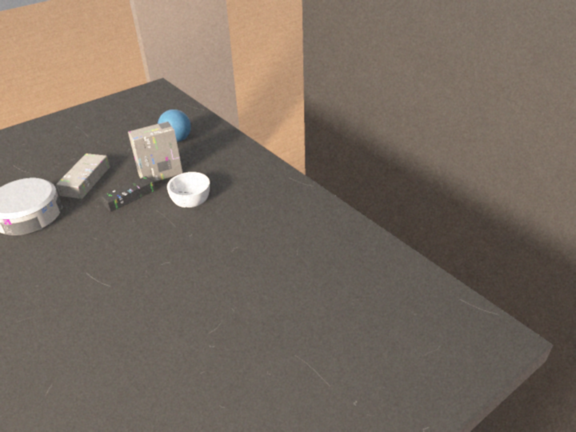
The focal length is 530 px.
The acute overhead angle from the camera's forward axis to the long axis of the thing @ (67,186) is 15 degrees.
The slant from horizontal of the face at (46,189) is 0 degrees.
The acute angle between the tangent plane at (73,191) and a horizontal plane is 90 degrees.
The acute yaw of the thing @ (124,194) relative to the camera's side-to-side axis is 42 degrees.
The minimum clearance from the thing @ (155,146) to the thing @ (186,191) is 3 cm.
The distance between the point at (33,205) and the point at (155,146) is 17 cm.
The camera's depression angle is 39 degrees.
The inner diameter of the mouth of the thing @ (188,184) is 5 cm.
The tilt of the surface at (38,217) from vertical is 0 degrees.
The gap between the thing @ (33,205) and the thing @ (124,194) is 5 cm.
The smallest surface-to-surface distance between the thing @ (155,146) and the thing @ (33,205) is 11 cm.
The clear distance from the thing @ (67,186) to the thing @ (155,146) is 5 cm.
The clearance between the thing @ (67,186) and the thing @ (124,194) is 4 cm.
